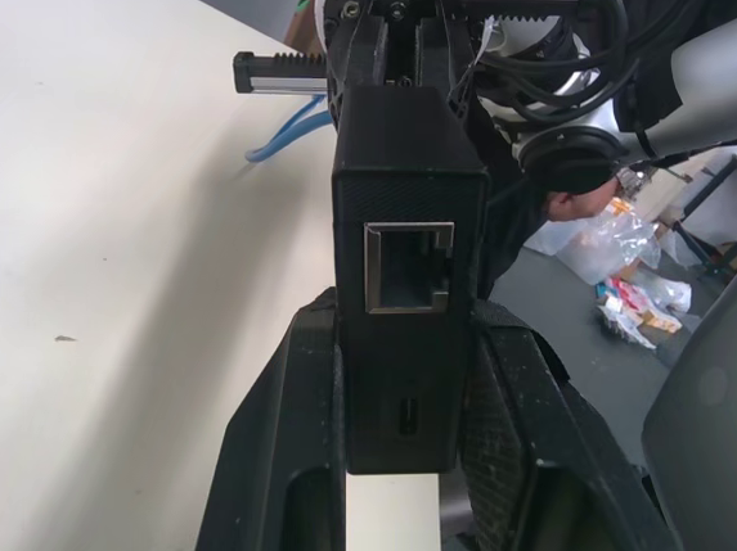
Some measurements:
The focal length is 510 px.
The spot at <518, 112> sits 316 mm from the camera.
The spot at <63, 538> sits 154 mm from the camera.
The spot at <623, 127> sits 331 mm from the camera.
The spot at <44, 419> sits 174 mm from the camera.
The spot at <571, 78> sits 299 mm from the camera.
